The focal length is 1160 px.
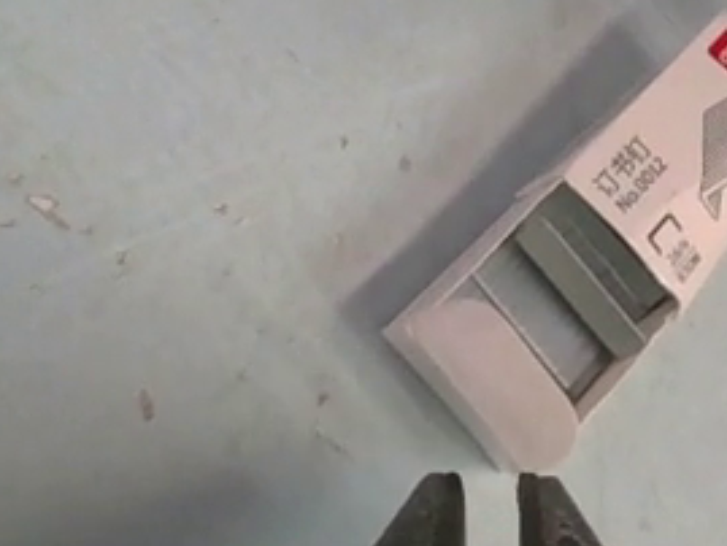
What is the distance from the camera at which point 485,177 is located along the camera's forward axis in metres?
0.196

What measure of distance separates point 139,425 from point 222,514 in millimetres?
16

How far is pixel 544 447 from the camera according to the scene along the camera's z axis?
0.167 m

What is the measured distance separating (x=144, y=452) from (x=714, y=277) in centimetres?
11.3

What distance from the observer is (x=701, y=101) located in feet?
0.626

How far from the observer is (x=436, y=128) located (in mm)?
195

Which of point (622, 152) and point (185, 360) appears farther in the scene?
point (622, 152)

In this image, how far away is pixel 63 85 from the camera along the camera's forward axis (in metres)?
0.167

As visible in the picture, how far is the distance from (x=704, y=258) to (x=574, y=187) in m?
0.026

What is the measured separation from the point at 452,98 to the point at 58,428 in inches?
3.43

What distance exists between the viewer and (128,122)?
17.0 cm

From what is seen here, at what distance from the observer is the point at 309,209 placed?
178 mm

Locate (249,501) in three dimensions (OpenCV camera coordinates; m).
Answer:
(-0.015, 0.031, 0.157)

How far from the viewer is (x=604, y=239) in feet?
0.589

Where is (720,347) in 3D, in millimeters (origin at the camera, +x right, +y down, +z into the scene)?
(66, 14, 207)

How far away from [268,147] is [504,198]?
4.2 centimetres

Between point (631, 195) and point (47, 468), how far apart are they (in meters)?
0.094

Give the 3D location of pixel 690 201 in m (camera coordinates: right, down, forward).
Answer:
(0.053, -0.012, 0.184)

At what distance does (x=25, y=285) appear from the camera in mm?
155
